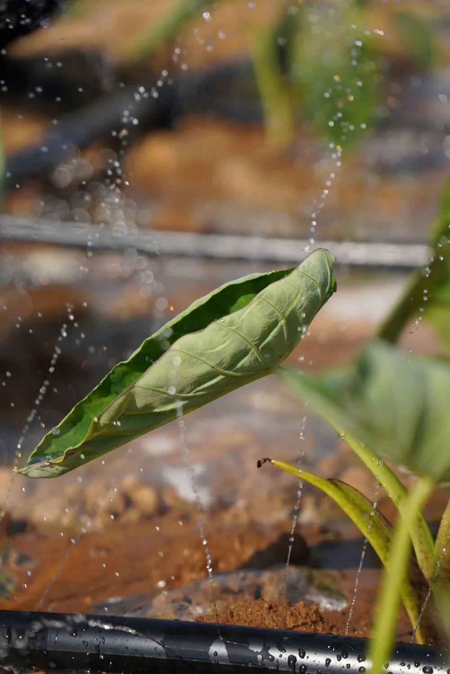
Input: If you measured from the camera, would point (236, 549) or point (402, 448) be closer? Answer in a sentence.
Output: Between point (236, 549) and point (402, 448), the one more in the foreground is point (402, 448).
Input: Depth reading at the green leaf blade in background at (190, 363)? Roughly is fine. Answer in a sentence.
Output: The camera sees the green leaf blade in background at (190, 363) at a depth of 540 mm.
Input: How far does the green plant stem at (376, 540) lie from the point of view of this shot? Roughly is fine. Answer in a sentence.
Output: The range from the camera to the green plant stem at (376, 540) is 607 mm.
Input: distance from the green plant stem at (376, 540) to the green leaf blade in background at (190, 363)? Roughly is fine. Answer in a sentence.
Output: Between the green plant stem at (376, 540) and the green leaf blade in background at (190, 363), the distance is 154 mm.
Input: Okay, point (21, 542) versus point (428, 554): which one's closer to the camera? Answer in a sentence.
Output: Point (21, 542) and point (428, 554) differ in depth, and the closer of them is point (428, 554).
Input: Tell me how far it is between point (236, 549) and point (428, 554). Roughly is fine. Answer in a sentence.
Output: Measured point to point, point (236, 549) and point (428, 554) are 195 mm apart.
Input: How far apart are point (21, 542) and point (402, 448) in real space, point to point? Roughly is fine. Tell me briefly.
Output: The Euclidean distance from point (21, 542) to point (402, 448) measures 371 mm.
